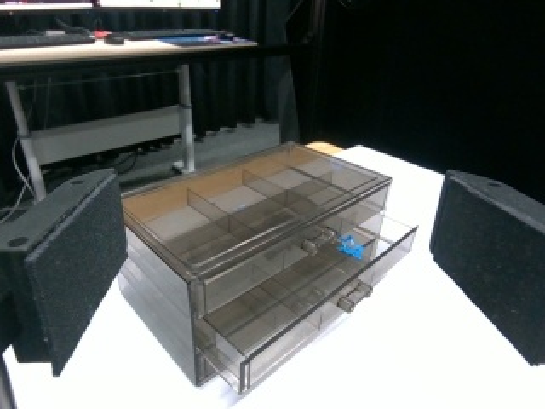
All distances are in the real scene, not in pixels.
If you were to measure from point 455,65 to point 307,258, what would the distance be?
97.3cm

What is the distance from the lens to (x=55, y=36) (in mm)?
1338

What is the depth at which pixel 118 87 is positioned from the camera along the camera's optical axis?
2.048 meters

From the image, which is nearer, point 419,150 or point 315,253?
point 315,253

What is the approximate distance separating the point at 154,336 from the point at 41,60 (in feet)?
3.214

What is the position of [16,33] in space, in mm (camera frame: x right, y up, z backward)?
(-1013, 677, -1397)

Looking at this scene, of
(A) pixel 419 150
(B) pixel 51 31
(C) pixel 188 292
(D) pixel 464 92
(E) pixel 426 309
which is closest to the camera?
(C) pixel 188 292

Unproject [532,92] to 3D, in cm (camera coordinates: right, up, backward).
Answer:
(60.4, 26.0, -89.1)

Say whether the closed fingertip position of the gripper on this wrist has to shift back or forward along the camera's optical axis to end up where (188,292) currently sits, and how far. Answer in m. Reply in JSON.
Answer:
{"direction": "forward", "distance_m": 0.117}

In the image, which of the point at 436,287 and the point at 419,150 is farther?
the point at 419,150

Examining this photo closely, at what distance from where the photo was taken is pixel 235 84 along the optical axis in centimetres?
258.6

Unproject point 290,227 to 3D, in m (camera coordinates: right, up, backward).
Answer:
(0.013, -0.017, -0.281)

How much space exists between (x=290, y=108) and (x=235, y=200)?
135.9cm

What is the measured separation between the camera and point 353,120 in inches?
58.99

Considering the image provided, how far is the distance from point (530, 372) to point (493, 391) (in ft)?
0.137

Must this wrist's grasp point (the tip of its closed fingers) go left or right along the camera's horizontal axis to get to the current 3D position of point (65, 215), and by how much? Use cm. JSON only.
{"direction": "left", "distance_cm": 3.6}

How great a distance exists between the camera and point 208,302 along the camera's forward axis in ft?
0.779

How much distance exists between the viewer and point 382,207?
373mm

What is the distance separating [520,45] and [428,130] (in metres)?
0.327

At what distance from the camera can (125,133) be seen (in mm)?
1783

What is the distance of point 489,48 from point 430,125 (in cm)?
26.2

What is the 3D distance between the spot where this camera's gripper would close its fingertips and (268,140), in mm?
2494

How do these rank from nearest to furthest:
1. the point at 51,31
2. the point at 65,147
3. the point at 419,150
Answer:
the point at 419,150 < the point at 51,31 < the point at 65,147

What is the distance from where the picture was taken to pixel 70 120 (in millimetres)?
1939

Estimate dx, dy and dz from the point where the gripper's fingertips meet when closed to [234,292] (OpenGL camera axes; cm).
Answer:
(-2.5, -6.4, -14.4)

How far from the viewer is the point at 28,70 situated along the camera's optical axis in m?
0.918
